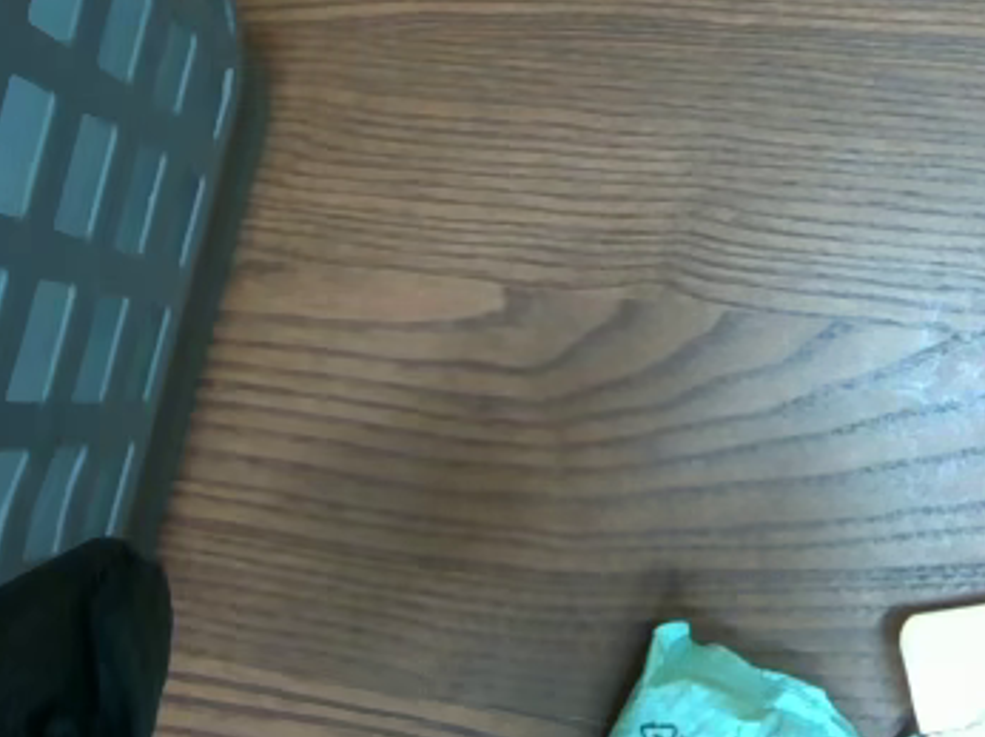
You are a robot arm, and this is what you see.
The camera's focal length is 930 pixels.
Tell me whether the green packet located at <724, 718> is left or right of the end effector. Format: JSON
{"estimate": "right"}

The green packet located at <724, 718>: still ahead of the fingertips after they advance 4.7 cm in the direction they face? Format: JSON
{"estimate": true}

